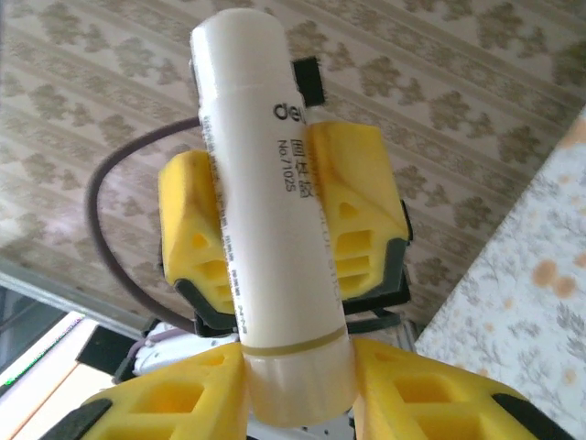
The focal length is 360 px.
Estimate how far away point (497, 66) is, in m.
0.582
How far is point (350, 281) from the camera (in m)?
0.114
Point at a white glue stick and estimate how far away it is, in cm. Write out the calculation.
Location: (277, 247)
Edges: (221, 226), (320, 208)
Size in pixels = √((320 − 221)² + (226 − 208)²) = 101 px
Actual size ≈ 2.2 cm
Distance = focal length × actual size ÷ size in pixels = 360 × 2.2 ÷ 101 = 7.8 cm
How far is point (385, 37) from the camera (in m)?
0.582
